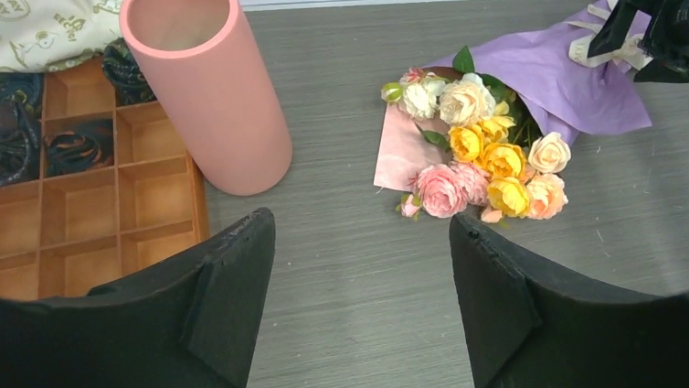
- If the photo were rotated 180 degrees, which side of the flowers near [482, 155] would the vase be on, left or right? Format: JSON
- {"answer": "right"}
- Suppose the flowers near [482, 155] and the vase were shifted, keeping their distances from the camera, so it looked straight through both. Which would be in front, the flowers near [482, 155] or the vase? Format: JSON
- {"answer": "the vase"}
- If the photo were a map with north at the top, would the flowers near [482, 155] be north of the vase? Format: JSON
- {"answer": "no"}
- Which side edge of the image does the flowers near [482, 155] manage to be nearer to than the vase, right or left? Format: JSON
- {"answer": "right"}
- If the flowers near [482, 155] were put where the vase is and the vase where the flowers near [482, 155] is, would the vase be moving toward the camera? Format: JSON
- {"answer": "no"}
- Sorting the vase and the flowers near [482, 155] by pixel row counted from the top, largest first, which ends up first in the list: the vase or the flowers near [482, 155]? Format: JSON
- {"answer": "the flowers"}
